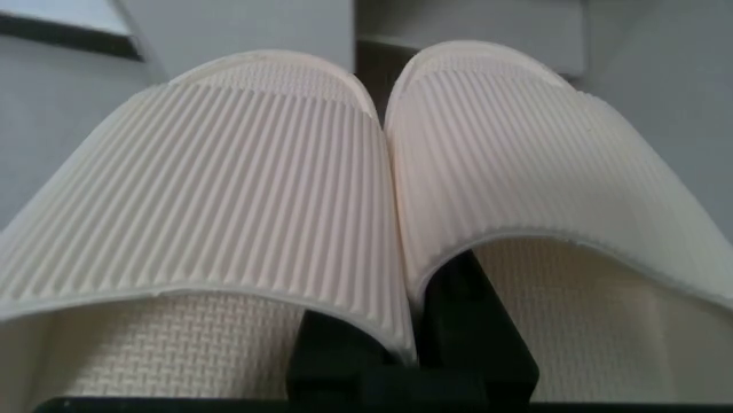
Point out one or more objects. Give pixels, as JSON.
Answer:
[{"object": "ribbed straps", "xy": [286, 207]}]

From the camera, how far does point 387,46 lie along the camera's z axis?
449mm

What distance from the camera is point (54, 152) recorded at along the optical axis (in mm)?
439
